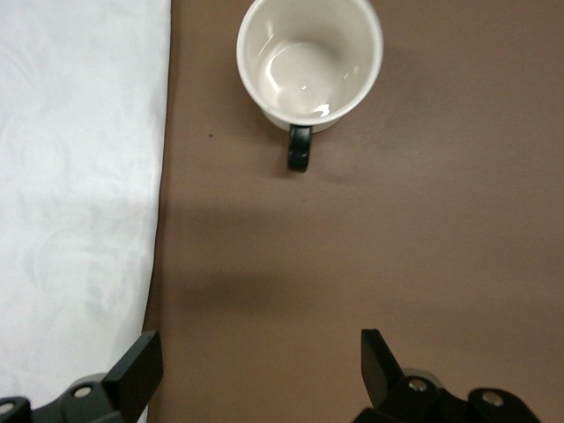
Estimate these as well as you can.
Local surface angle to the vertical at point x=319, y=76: 88 degrees
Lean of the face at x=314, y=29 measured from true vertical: 7 degrees
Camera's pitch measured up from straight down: 6 degrees
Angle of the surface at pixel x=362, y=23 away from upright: 6 degrees
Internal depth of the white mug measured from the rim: 0.078 m
